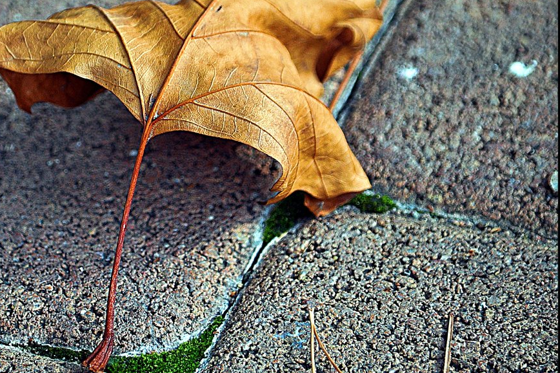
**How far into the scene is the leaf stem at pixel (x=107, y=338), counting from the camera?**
253 mm

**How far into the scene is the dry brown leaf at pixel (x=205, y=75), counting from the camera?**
263 mm

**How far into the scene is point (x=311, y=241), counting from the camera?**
275 mm

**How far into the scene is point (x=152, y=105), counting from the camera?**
261 mm

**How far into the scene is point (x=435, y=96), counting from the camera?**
306 mm

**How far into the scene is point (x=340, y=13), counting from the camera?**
295 mm

